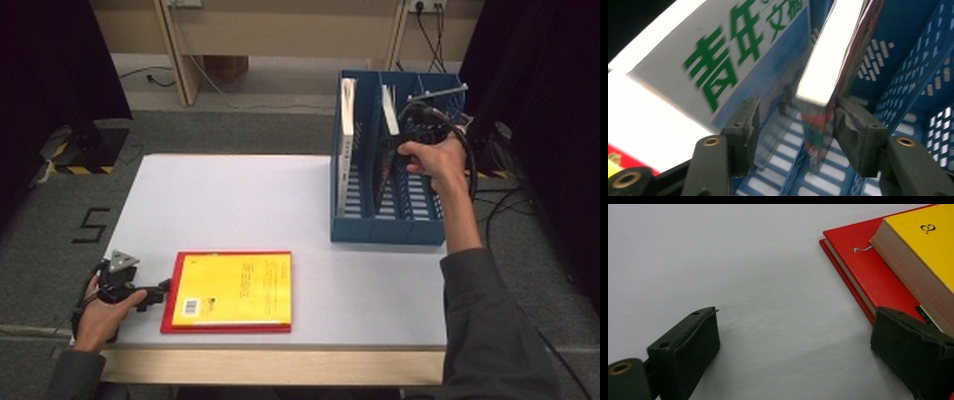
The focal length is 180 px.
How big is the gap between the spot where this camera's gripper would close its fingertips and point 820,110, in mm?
31

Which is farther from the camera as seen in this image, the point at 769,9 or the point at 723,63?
the point at 769,9

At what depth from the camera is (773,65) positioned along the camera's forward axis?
19.9 cm

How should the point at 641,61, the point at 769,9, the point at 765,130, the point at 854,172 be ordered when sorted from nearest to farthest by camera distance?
the point at 641,61 → the point at 769,9 → the point at 765,130 → the point at 854,172

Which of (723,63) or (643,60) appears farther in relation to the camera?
(723,63)

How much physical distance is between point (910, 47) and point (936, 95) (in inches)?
4.31

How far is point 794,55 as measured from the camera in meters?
0.23

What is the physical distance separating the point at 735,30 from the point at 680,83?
0.06m

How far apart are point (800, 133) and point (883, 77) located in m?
0.17

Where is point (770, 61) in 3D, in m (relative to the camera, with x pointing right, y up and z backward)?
(-0.011, 0.040, -0.193)

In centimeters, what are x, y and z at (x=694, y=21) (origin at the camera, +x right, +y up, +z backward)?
(-5.2, 4.6, -10.6)

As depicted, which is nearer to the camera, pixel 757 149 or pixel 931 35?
pixel 931 35

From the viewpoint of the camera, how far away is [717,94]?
0.14 meters

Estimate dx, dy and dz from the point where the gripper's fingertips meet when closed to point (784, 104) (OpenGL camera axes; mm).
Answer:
(-4, -4, -159)

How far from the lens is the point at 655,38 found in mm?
94

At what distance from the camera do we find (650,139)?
371 mm

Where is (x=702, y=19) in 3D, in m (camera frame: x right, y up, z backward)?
(-0.049, 0.049, -0.110)

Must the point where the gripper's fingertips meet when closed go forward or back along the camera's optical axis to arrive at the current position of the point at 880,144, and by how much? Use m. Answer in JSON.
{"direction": "back", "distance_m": 0.042}

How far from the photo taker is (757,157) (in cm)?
26.4

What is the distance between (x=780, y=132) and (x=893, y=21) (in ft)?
0.73

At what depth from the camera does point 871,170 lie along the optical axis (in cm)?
7.3

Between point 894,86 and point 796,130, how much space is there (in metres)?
0.17

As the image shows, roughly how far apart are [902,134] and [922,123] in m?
0.04

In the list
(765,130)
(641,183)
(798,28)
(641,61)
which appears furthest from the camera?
(765,130)

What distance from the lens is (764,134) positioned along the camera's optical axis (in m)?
0.25

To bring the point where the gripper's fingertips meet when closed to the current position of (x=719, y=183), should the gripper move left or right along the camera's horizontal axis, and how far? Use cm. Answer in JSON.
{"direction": "left", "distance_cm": 2.6}

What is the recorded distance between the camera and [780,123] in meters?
0.29
